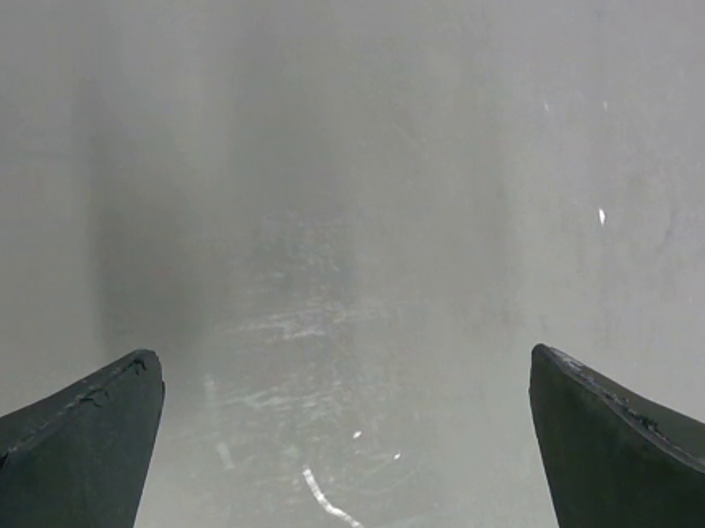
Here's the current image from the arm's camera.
From the camera's viewpoint, is the surface at 420,117 closer in than the surface at 621,523?
=> No.
Along the viewing direction, how far away is the surface at 384,269?
=> Approximately 9.8 inches.
Where along the depth axis is the surface at 264,154, counting from the camera?
=> Approximately 8.9 inches.
The surface at 611,276 is how far from the camera?
=> Approximately 12.1 inches.
In this photo, does the surface at 185,180 lie less than 3.5 inches from the point the shot was taken from?
=> No.
What is the depth value of the surface at 122,527?
=> Approximately 4.8 inches.
